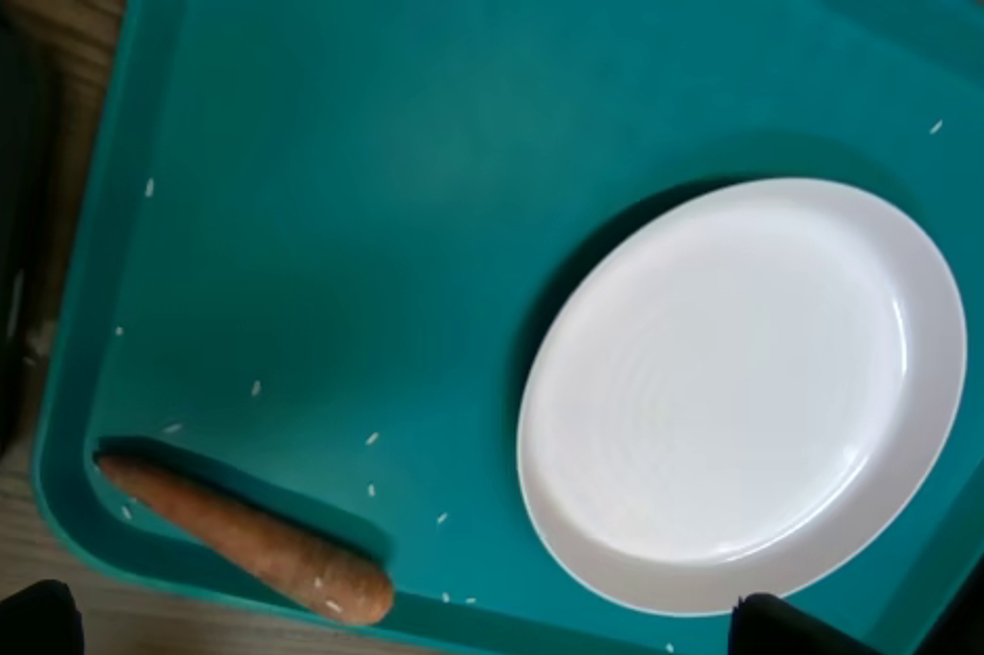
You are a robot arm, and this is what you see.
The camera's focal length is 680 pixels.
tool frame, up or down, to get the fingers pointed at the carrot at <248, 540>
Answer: down
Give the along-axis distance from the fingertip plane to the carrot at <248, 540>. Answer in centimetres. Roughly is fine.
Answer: 14
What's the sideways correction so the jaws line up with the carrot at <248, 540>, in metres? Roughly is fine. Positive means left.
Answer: +0.06
